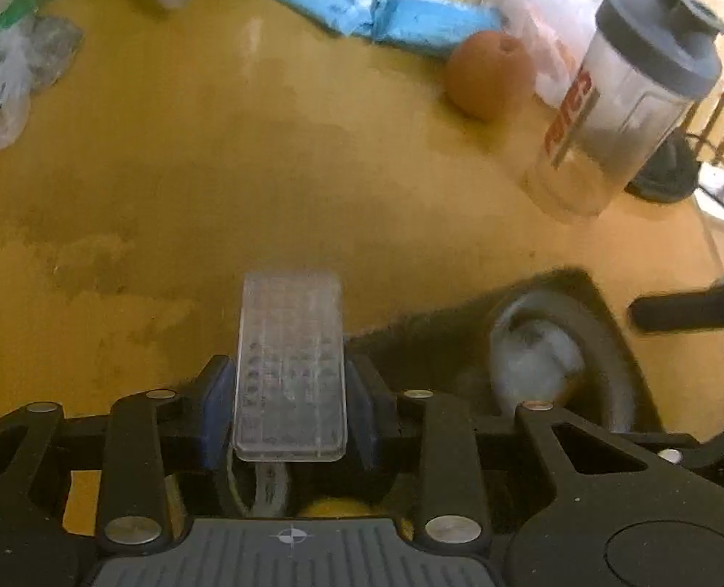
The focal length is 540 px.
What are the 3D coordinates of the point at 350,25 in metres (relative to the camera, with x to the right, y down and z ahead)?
(-0.005, -0.248, 0.459)

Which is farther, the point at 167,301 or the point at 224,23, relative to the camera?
the point at 224,23

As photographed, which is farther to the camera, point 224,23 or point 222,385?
point 224,23

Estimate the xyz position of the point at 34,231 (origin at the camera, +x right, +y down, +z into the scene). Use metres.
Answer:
(-0.219, -0.039, 0.314)

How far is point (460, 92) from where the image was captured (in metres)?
0.43

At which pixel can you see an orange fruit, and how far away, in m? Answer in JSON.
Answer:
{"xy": [486, 74], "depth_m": 0.408}

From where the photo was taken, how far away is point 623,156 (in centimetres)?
34.1

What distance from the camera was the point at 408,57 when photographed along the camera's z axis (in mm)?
476

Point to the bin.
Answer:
(439, 353)

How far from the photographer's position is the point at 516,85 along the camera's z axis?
41.1cm

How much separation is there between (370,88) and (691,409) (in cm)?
37.6

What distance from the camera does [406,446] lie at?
0.10 m

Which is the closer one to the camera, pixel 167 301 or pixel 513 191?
pixel 167 301

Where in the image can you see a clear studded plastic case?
(290, 365)

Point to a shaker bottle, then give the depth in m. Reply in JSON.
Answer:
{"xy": [624, 89], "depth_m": 0.298}

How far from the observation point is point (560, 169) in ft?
1.25

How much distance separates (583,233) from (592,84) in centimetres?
13.1

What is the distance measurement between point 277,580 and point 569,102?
374 mm

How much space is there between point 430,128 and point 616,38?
0.18 meters

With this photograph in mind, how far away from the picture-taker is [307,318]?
0.16 meters

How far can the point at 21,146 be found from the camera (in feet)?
1.13
